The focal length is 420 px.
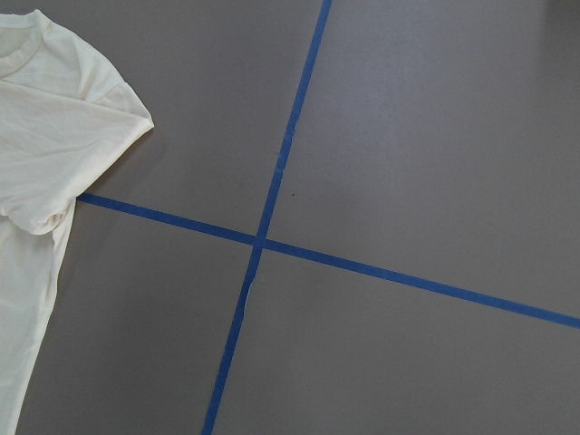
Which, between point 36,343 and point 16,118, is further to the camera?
point 16,118

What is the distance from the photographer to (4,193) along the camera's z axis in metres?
0.424

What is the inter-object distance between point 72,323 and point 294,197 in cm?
24.9

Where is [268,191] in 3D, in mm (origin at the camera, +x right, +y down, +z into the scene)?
(-23, -25, 436)

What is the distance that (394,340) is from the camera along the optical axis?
1.355 feet

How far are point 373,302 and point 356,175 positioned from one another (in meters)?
0.132

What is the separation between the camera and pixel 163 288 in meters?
0.414

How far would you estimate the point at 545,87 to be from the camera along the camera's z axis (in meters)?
0.470

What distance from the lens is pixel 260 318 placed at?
1.351 feet

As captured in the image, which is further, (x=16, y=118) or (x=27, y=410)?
(x=16, y=118)

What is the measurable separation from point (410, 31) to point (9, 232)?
478 mm

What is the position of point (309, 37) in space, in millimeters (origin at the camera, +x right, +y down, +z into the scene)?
(21, -200, 470)

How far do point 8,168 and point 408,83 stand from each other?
433mm

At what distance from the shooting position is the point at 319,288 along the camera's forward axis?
41.9cm

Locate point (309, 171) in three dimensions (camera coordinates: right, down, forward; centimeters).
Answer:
(1.9, -4.7, 44.1)

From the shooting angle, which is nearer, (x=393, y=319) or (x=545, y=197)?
(x=393, y=319)

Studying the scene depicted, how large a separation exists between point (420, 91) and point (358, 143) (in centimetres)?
9.4

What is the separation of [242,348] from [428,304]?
190mm

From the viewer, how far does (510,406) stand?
1.332 ft

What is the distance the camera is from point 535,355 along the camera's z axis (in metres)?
0.416

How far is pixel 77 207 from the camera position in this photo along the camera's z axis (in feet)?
1.402
